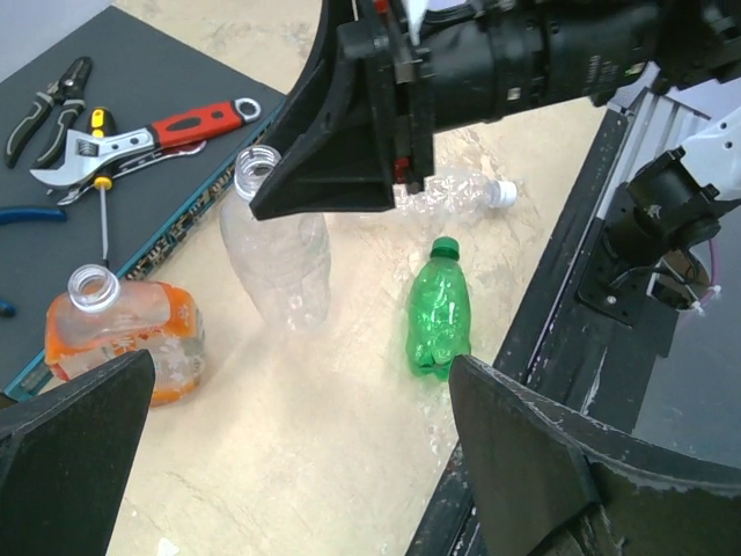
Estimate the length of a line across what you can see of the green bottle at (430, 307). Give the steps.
Actual size ≈ 6.0 cm
Opposite edges: (409, 306), (469, 309)
Apparent size = sqrt((469 - 409)^2 + (309 - 306)^2) = 60 px
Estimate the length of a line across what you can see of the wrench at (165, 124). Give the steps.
Actual size ≈ 23.8 cm
Opposite edges: (31, 173), (240, 98)
Apparent size = sqrt((240 - 31)^2 + (173 - 98)^2) = 222 px
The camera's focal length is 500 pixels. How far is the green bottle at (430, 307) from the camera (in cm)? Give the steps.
Depth = focal length * actual size / apparent size = 500 * 6.0 / 60 = 50.0 cm
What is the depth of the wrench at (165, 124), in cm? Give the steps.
Depth = focal length * actual size / apparent size = 500 * 23.8 / 222 = 53.6 cm
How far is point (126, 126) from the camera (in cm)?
56.9
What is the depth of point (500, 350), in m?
0.533
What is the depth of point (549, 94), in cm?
23.7
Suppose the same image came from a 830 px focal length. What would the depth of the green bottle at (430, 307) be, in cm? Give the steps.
Depth = focal length * actual size / apparent size = 830 * 6.0 / 60 = 83.0 cm
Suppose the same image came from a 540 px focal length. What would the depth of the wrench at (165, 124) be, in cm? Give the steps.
Depth = focal length * actual size / apparent size = 540 * 23.8 / 222 = 57.9 cm
